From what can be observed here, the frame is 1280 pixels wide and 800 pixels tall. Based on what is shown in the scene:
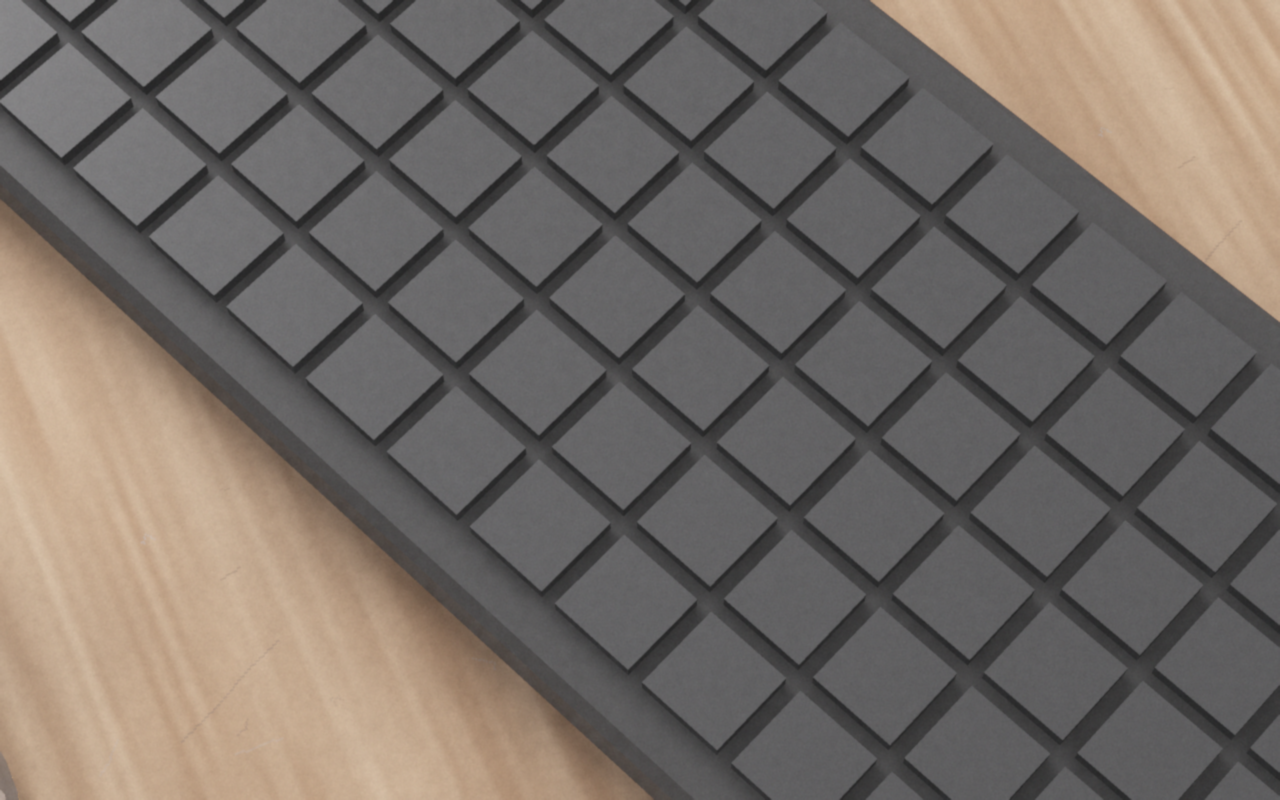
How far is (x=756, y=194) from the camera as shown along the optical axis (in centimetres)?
45.5

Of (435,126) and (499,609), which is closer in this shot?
(499,609)

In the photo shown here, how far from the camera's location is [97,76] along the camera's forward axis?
465 mm

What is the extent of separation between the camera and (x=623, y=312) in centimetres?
44.7

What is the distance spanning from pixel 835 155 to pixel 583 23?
0.050 metres

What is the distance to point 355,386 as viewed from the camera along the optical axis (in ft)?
1.448

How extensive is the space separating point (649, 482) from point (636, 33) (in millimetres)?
84

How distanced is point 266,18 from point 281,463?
0.079 m

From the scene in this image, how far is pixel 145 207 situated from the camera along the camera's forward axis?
0.454 metres

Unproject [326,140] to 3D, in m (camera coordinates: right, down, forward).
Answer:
(-0.054, -0.044, 0.460)

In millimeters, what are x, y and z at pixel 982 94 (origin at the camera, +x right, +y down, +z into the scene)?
(59, -53, 467)

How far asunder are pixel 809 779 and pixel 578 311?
88 millimetres

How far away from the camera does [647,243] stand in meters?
0.453

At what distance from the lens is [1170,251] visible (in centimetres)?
45.4

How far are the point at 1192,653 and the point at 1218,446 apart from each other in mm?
37

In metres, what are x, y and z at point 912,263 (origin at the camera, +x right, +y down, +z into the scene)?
(0.046, -0.023, 0.450)

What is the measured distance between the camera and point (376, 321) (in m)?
0.446

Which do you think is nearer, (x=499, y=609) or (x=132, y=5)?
(x=499, y=609)

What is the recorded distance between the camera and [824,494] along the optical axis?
0.437 metres

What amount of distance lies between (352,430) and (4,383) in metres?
0.065

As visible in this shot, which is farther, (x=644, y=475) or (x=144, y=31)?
(x=144, y=31)
